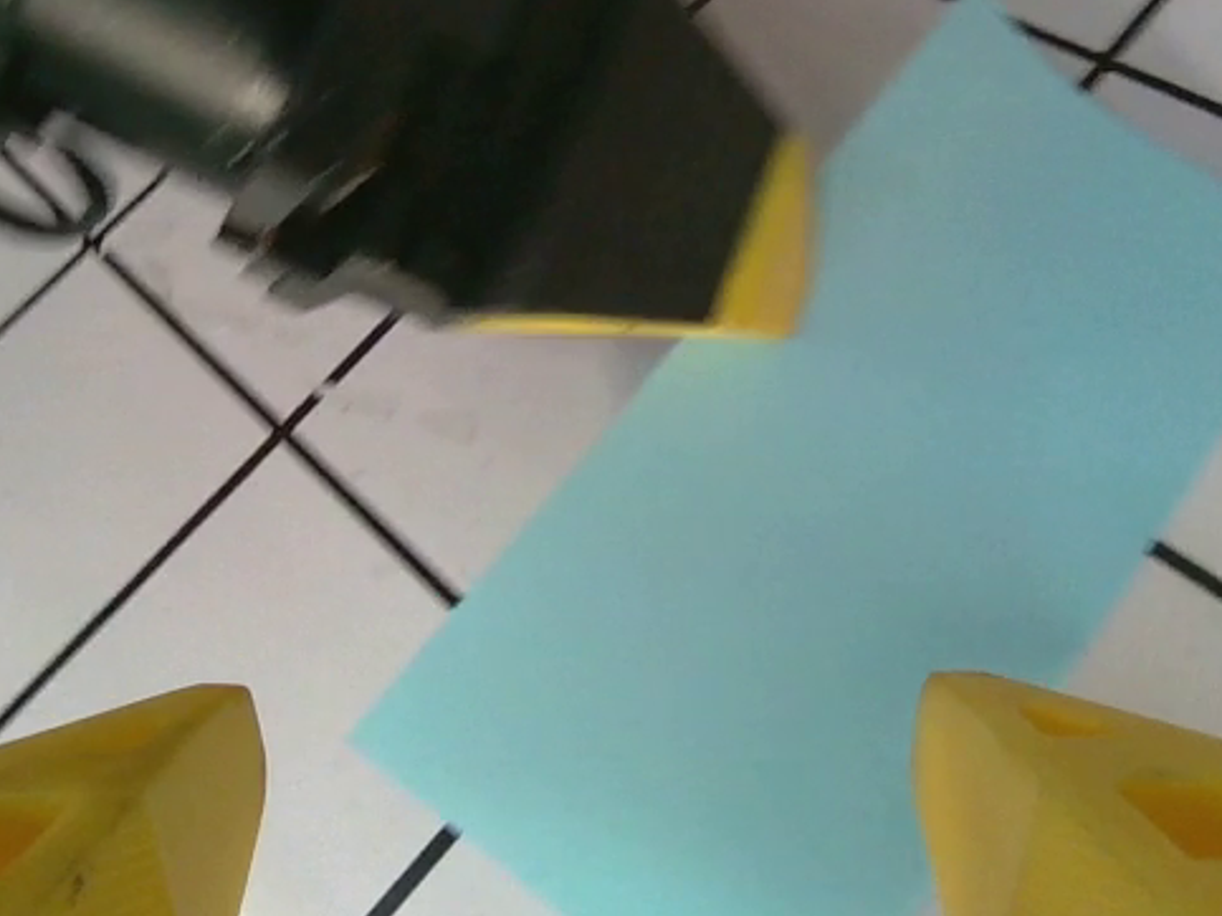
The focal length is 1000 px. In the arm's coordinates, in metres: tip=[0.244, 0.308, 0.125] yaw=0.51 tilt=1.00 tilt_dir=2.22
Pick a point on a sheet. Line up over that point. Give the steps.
Sheet: pixel (891, 482)
Where the gripper would land: (712, 835)
Error right in the picture: about 0.044 m
Error up in the picture: about 0.066 m
Picture right, in the arm's axes = (cos(yaw), sin(yaw)) = (cos(0.51), sin(0.51)) = (0.873, 0.488)
Picture up, in the arm's axes = (-sin(yaw), cos(yaw)) = (-0.488, 0.873)
Move = error right * picture right + error up * picture up = 0.044 * (0.873, 0.488) + 0.066 * (-0.488, 0.873) = (0.006, 0.079) m
Target = tip + move = (0.244, 0.308) + (0.006, 0.079) = (0.250, 0.387) m
Length of the move = sqrt(0.006^2 + 0.079^2) = 0.079 m
Lined up before the move (within 0.02 m)? 0.079 >= 0.02, so no
